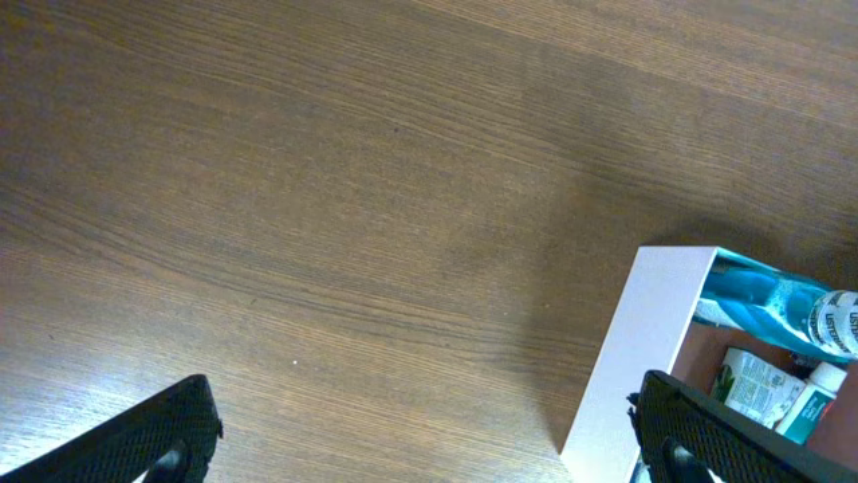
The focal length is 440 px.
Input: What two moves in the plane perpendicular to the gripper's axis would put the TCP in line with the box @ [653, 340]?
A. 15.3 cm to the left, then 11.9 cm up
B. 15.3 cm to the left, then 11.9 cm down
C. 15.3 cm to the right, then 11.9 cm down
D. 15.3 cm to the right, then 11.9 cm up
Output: C
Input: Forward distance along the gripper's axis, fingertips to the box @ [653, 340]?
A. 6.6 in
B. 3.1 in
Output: A
